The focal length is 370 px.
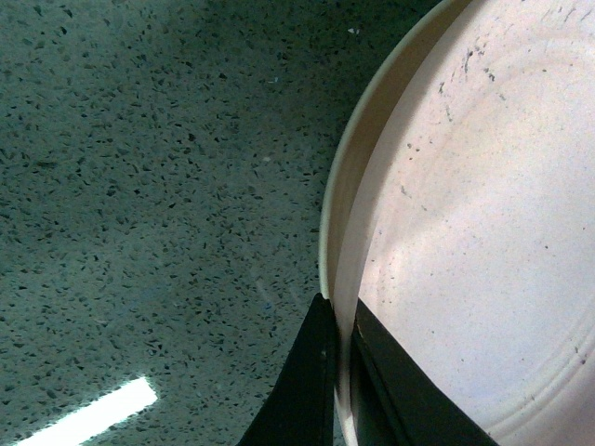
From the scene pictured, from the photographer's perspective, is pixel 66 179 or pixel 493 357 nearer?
pixel 66 179

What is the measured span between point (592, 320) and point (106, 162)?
0.743ft

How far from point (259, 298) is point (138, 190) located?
2.66 inches

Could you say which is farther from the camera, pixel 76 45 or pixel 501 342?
pixel 501 342

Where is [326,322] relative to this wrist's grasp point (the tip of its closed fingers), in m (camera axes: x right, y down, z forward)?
(-0.002, 0.000, -0.017)

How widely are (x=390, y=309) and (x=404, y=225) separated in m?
0.029

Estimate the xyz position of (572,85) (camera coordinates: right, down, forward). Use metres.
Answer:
(0.098, -0.051, 0.131)

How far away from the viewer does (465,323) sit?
0.141 metres

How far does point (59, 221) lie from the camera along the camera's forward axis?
0.136 metres

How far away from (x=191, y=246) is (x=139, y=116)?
5.3 centimetres

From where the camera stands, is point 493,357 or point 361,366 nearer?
point 361,366

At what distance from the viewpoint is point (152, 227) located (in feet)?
0.479

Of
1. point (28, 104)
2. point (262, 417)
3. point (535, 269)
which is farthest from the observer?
point (535, 269)

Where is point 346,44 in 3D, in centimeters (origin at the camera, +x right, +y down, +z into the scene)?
(2.0, -7.7, 15.3)

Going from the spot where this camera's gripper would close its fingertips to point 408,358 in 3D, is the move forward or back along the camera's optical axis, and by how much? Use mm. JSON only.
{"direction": "back", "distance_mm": 26}

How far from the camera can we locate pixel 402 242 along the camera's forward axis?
0.398 ft

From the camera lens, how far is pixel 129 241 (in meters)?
0.144

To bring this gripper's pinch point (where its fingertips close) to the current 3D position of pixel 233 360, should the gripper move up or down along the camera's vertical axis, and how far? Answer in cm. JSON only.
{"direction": "down", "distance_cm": 3.8}

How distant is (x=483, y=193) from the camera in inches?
5.14

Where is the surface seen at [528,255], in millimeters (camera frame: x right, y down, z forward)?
(92, 11, 147)

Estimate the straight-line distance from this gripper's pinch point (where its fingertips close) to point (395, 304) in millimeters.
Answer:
34

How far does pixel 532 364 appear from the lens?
169 mm

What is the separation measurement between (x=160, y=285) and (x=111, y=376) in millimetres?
43

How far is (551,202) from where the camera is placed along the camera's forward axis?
0.144 metres

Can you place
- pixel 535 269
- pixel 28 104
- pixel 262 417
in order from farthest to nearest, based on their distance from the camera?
1. pixel 535 269
2. pixel 28 104
3. pixel 262 417

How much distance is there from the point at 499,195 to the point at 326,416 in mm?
108

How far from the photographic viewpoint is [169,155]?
0.468 ft
